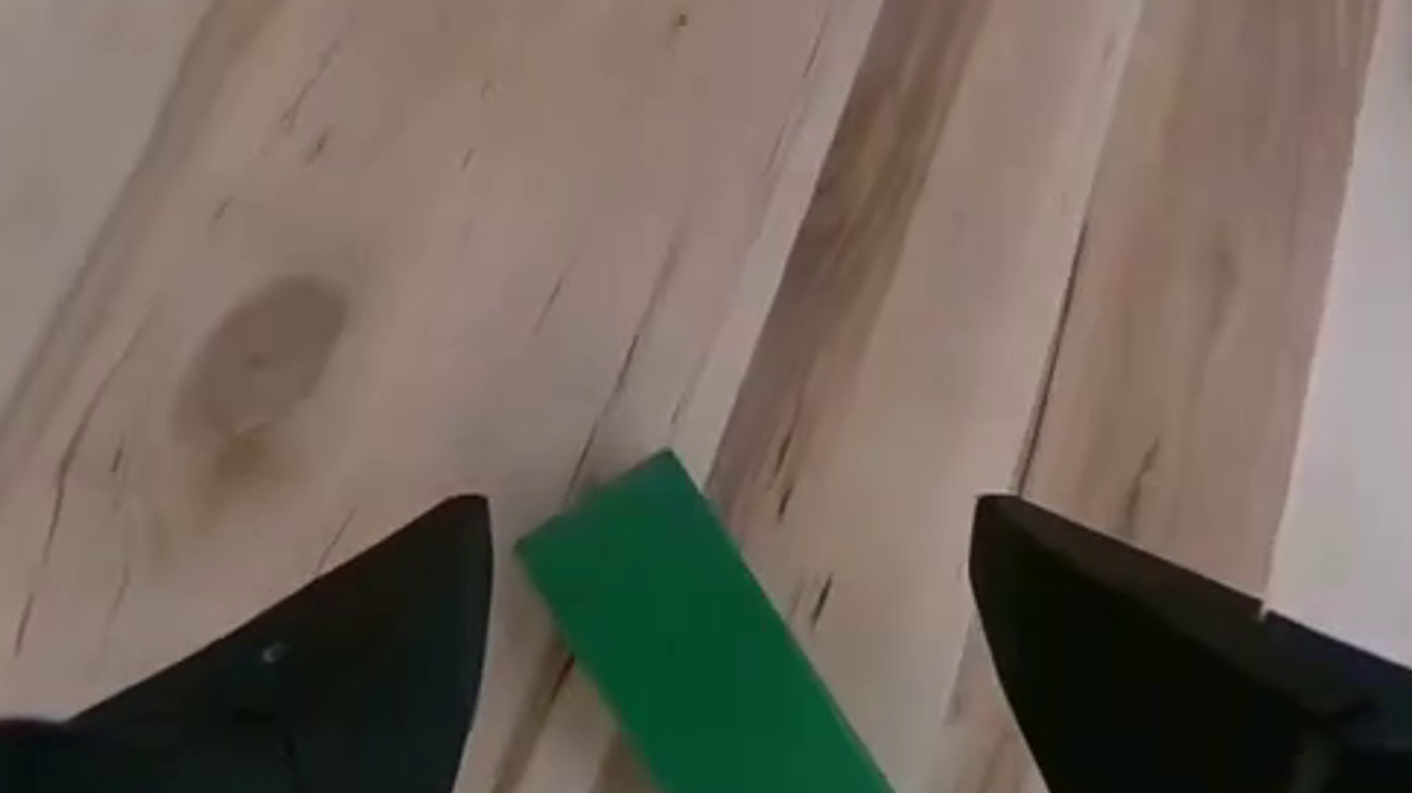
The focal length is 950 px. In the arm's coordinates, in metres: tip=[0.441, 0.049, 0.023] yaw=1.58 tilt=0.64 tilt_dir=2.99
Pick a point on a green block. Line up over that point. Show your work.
Green block: pixel (771, 779)
Where the gripper would land: (736, 542)
Offset right in the picture ≈ 0.004 m
Offset up in the picture ≈ -0.028 m
Picture right, in the arm's axes = (cos(yaw), sin(yaw)) = (cos(1.58), sin(1.58)) = (-0.009, 1.000)
Picture up, in the arm's axes = (-sin(yaw), cos(yaw)) = (-1.000, -0.009)
Move = offset right * picture right + offset up * picture up = 0.004 * (-0.009, 1.000) + (-0.028) * (-1.000, -0.009) = (0.028, 0.004) m
Target = tip + move = (0.441, 0.049) + (0.028, 0.004) = (0.469, 0.053) m
Distance to move = sqrt(0.028^2 + 0.004^2) = 0.028 m
Lined up to begin with (within 0.02 m)? 0.028 >= 0.02, so no
